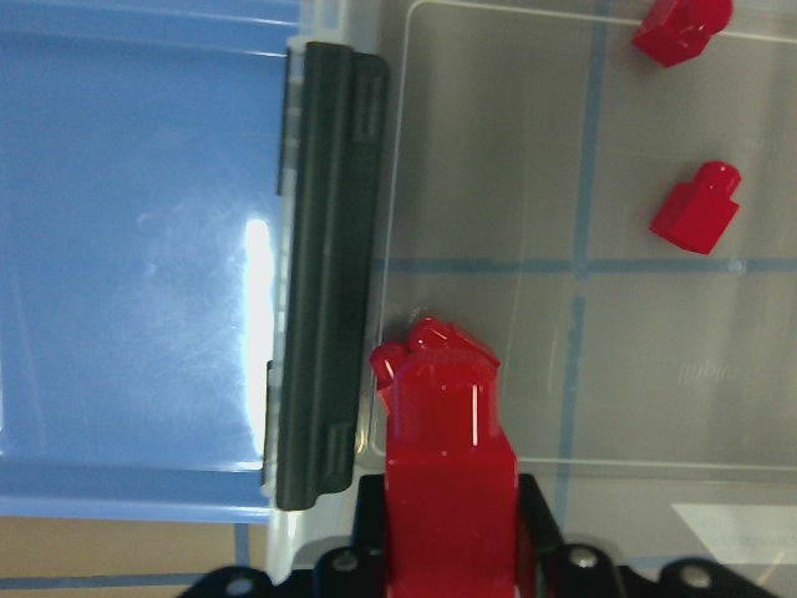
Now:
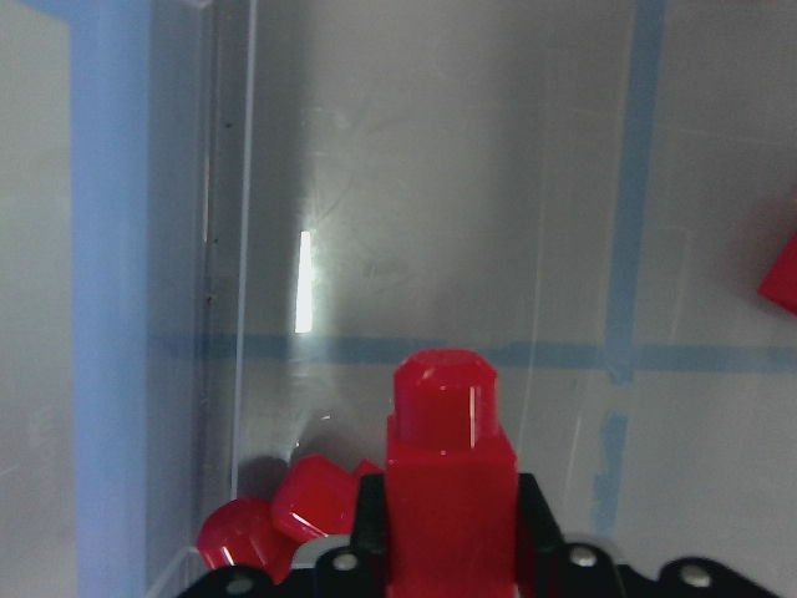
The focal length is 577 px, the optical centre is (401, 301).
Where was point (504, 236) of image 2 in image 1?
[522, 203]
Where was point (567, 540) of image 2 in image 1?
on the gripper
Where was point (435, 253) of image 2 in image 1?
[486, 212]
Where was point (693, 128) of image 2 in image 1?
[615, 147]
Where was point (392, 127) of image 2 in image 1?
[466, 148]
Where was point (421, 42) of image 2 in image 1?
[480, 106]
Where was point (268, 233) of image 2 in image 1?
[402, 203]
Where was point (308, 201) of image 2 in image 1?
[422, 186]
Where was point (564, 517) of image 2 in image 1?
[554, 353]
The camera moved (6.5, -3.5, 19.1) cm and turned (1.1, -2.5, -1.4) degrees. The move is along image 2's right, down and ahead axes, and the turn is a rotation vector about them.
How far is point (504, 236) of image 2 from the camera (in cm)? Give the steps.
Match in image 1: (522, 203)
Lens distortion: small
With the camera's turn undone = (522, 203) rotated by (-1.1, 2.5, 1.4) degrees = (550, 217)
Shift in x = 550 - 504 = 46 px
Pixels from centre = 550 - 401 = 149 px
Depth = (focal length · move right - pixels from centre · move ahead) / shift = (577 · 6.5 - 149 · 19.1) / 46 = (3750.5 - 2845.9) / 46 = 904.6 / 46 = 19.7 cm
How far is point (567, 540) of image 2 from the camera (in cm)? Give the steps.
Match in image 1: it moves with the camera, so can't triangulate
Depth ≈ 12.2 cm
